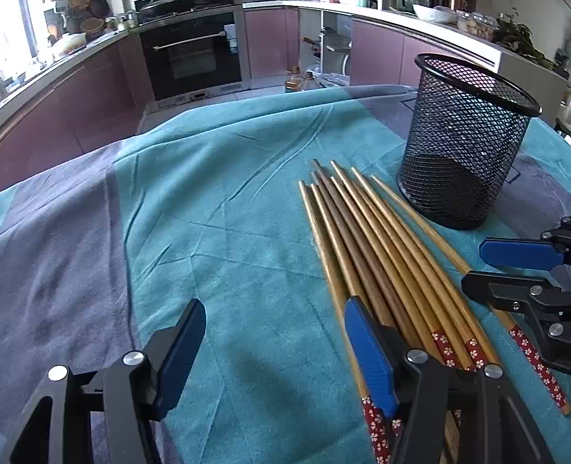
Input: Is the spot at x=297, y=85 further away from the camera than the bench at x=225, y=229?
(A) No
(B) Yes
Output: B
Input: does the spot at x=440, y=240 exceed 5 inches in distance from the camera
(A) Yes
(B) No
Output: A
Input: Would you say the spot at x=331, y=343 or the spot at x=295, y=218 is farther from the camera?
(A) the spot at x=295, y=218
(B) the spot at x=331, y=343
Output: A
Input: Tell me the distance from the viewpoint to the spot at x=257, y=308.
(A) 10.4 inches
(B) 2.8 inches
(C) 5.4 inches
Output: C
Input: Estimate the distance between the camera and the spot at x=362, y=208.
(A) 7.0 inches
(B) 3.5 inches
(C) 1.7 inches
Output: A
